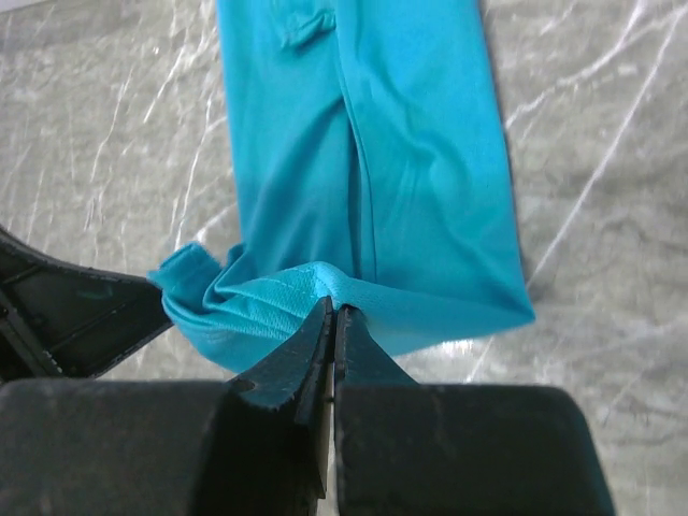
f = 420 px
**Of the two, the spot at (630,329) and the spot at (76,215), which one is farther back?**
spot at (76,215)

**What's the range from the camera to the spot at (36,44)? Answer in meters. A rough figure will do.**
0.48

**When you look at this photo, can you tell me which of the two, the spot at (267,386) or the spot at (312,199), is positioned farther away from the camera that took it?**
spot at (312,199)

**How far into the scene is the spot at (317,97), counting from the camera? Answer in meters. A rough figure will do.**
0.30

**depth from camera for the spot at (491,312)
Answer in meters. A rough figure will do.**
0.25

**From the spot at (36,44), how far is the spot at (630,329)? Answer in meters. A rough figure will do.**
0.64

